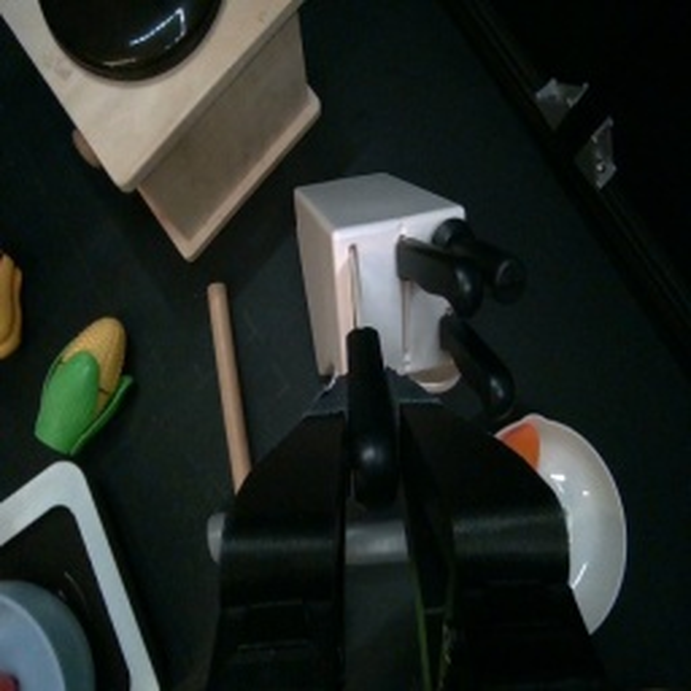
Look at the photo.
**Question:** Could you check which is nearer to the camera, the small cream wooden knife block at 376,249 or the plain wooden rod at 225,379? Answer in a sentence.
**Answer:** Checking the small cream wooden knife block at 376,249 against the plain wooden rod at 225,379, the one with less depth is the small cream wooden knife block.

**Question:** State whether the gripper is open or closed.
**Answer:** Mostly closed, with a narrow gap

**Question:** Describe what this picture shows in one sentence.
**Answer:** A black gripper reaches toward a pale knife block with black-handled knives on a dark surface, surrounded by a toy corn cob, a wooden rod, a white dish and a wooden box-like object.

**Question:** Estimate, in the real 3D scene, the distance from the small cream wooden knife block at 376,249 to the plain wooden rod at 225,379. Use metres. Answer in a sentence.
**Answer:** Measured in 3D, the distance from the small cream wooden knife block at 376,249 to the plain wooden rod at 225,379 is 0.164 m.

